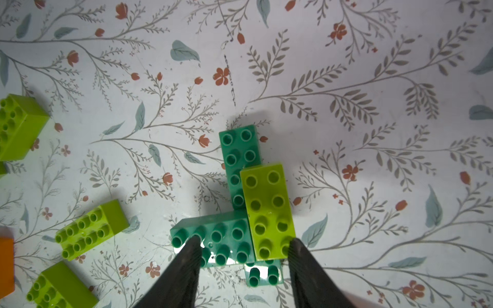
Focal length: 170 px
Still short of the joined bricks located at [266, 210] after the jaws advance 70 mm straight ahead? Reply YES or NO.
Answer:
NO
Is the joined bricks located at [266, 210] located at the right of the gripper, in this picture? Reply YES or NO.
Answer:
YES
